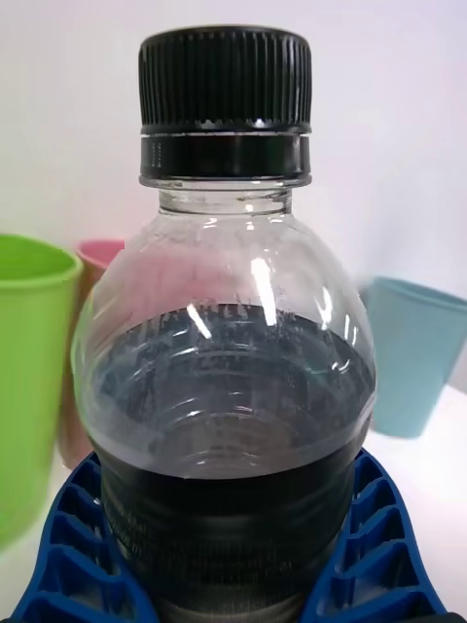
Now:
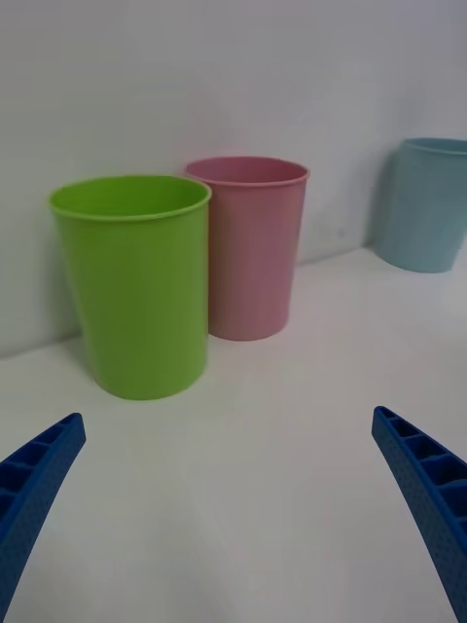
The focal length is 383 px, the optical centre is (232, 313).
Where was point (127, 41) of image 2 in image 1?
[51, 88]
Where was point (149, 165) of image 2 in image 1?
[51, 236]
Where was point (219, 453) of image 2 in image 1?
out of view
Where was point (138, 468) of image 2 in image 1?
out of view
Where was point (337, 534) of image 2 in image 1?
out of view
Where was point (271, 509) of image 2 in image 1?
out of view
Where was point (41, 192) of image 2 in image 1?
out of view
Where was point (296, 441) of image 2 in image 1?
out of view
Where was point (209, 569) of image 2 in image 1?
out of view
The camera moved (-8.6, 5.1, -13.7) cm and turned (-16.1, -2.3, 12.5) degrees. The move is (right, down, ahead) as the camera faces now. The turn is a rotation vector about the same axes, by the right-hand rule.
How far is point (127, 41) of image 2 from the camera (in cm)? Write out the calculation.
In image 1: (51, 88)
Lens distortion: small
Corrected for the turn = (51, 88) rotated by (16.1, 2.3, -12.5) degrees = (-35, -23)
Disparity in x = -35 - 127 = -162 px
Pixels from centre = -35 - 232 = -267 px
Depth = (focal length · move right - pixels from centre · move ahead) / disparity = (383 · (-8.6) - (-267) · (-13.7)) / (-162) = (-3293.8 - 3657.9) / (-162) = -6951.7 / (-162) = 42.9 cm
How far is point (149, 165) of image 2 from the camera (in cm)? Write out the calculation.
In image 1: (51, 236)
Lens distortion: small
Corrected for the turn = (51, 236) rotated by (16.1, 2.3, -12.5) degrees = (30, 162)
Disparity in x = 30 - 149 = -119 px
Pixels from centre = 30 - 232 = -202 px
Depth = (focal length · move right - pixels from centre · move ahead) / disparity = (383 · (-8.6) - (-202) · (-13.7)) / (-119) = (-3293.8 - 2767.4) / (-119) = -6061.2 / (-119) = 50.9 cm
